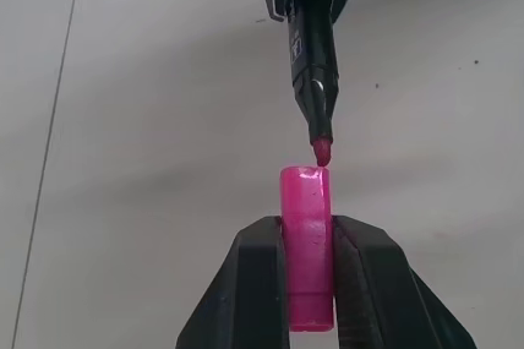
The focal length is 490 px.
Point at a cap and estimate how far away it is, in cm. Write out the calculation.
Location: (306, 246)
Opposite edges: (304, 167), (311, 331)
Size in pixels = √((311 − 304)² + (331 − 167)²) = 164 px
Actual size ≈ 3.3 cm
Distance = focal length × actual size / size in pixels = 490 × 3.3 / 164 = 9.9 cm
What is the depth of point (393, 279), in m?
0.071
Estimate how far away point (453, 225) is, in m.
0.178
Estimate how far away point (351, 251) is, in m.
0.080
